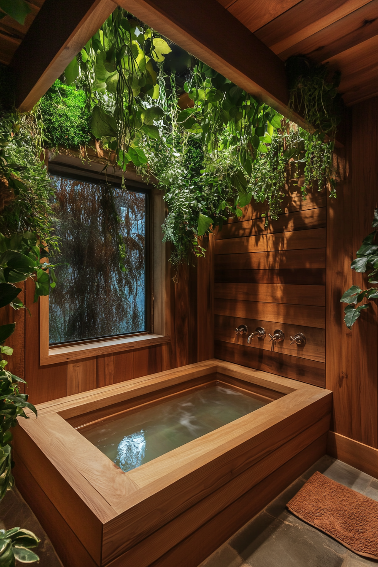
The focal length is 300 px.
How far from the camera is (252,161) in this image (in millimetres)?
1693

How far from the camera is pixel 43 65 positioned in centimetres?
127

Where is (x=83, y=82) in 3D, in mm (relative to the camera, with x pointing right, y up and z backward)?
(-480, 917, -1376)

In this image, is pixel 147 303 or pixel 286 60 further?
pixel 147 303

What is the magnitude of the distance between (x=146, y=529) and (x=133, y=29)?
179 centimetres

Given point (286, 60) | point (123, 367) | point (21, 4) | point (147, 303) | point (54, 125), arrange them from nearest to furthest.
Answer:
point (21, 4)
point (286, 60)
point (54, 125)
point (123, 367)
point (147, 303)

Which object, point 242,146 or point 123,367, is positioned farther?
point 123,367

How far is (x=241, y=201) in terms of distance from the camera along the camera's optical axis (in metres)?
2.08

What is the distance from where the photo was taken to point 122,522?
3.23ft

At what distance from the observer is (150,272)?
2678 millimetres

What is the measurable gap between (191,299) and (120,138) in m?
1.64

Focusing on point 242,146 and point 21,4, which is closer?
point 21,4

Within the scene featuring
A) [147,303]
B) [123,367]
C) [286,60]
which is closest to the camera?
[286,60]

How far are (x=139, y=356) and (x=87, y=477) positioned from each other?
1198mm

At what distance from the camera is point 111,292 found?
243cm

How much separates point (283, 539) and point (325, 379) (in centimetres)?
105

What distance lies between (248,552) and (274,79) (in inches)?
85.4

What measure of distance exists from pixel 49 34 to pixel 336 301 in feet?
6.98

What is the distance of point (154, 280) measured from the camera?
2.66m

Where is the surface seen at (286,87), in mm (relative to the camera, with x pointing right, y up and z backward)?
(486, 981, -1507)

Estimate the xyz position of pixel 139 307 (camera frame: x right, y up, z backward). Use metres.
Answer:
(-0.43, -0.21, -2.62)

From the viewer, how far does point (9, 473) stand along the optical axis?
3.19 feet

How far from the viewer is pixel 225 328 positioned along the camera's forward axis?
9.23 feet
